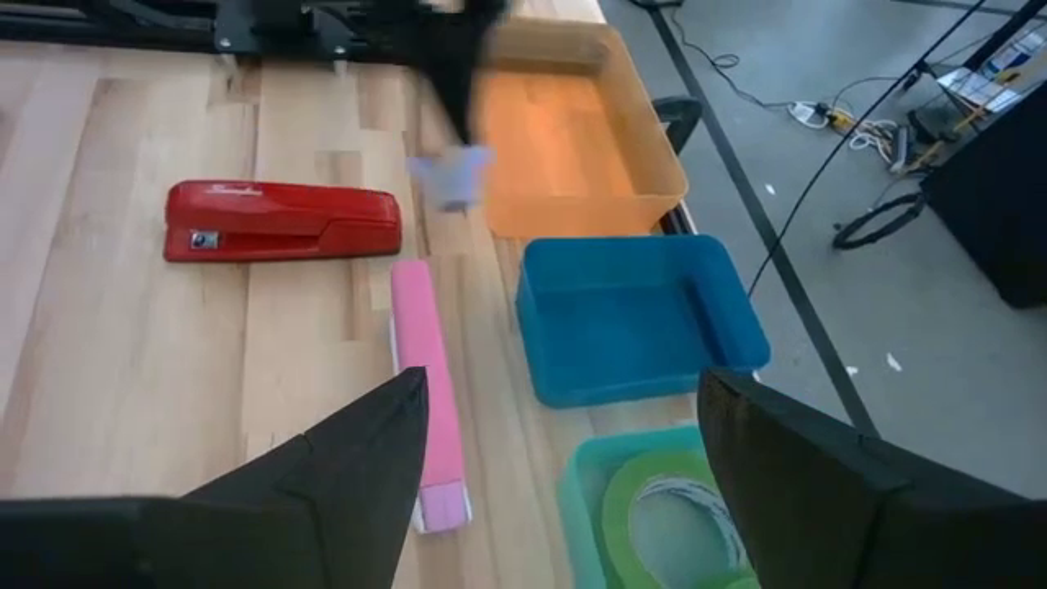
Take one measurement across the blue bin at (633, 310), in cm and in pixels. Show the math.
Real size ≈ 13.3 cm
Edges: (631, 237), (652, 396)
Apparent size = √((652 − 631)² + (396 − 237)²) = 160 px
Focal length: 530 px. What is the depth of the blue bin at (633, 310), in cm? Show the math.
Depth = focal length × real size ÷ apparent size = 530 × 13.3 ÷ 160 = 44.1 cm
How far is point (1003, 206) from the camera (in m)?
1.852
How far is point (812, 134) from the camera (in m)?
2.198
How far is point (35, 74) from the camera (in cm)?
47.5
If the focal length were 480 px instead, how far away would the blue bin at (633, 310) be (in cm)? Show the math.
Depth = focal length × real size ÷ apparent size = 480 × 13.3 ÷ 160 = 39.9 cm
